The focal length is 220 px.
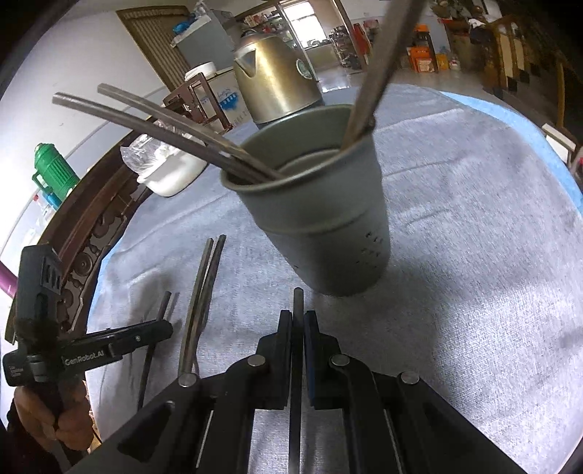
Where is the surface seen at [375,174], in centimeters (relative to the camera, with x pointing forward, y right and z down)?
(8.8, 3.5, -3.6)

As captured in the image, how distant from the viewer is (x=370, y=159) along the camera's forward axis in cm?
8.0

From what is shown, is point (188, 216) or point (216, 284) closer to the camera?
point (216, 284)

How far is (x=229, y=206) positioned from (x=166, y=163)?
20.6cm

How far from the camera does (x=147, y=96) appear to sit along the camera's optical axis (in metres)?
1.376

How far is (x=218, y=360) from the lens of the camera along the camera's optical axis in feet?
0.505

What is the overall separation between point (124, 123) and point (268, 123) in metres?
0.370

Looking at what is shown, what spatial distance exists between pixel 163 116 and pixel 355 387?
0.480ft

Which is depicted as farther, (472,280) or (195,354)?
(195,354)

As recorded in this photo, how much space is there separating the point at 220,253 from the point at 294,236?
0.149 metres

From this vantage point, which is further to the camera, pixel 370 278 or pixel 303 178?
pixel 370 278

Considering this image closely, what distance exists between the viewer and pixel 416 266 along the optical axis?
138 millimetres

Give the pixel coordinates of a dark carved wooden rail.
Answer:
(95,226)

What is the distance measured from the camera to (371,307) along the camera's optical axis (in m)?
0.136

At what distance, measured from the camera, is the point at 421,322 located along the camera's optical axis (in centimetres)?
11.6

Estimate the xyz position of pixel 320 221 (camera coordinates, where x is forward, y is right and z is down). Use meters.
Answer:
(0.093, 0.011, -0.015)

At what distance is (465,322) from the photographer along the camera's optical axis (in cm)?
10.1

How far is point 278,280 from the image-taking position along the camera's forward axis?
180 mm
